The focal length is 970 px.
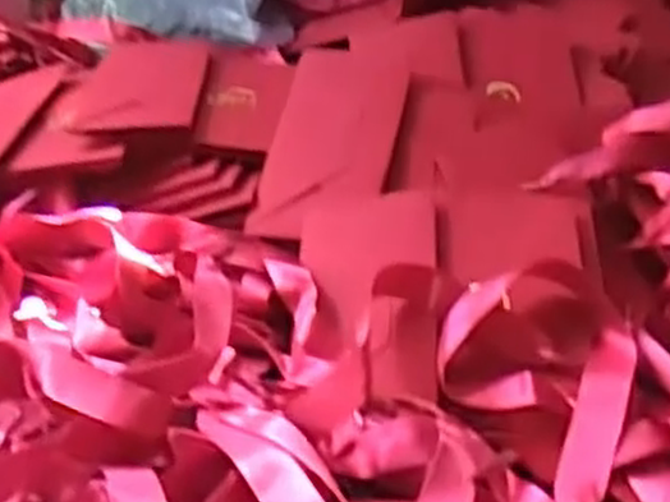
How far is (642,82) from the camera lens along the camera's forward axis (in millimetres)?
775

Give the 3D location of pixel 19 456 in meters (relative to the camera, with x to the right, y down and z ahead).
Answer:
(-0.120, 0.078, 0.370)

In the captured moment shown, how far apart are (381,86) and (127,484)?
0.300 metres

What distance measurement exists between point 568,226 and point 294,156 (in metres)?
0.161

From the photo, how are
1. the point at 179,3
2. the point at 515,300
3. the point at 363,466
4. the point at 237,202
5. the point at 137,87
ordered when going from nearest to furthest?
the point at 363,466 < the point at 515,300 < the point at 237,202 < the point at 137,87 < the point at 179,3

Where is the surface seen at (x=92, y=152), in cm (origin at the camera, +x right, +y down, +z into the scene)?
(-13.8, -5.6, 55.3)

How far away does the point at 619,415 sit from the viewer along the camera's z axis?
0.413 m

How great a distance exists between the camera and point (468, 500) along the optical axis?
383 millimetres

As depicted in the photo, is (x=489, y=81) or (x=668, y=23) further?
(x=668, y=23)

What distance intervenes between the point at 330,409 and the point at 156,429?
79mm

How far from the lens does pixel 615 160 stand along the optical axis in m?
0.521

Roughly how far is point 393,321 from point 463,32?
0.260m

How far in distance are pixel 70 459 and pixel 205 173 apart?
0.207 m

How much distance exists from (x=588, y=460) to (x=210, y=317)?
17.8cm

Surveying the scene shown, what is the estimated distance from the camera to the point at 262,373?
18.55 inches

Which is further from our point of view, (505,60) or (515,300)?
(505,60)

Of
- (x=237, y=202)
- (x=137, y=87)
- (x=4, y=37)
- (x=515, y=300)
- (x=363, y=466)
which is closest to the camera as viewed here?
(x=363, y=466)

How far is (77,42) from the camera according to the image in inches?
34.55

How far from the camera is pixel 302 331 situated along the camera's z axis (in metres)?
0.467

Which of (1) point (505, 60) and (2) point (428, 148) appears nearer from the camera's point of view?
(2) point (428, 148)

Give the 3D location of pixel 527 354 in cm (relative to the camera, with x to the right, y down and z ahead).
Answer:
(8.8, 4.8, 44.7)

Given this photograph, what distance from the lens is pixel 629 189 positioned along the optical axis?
530 mm

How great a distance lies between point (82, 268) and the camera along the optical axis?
551 millimetres
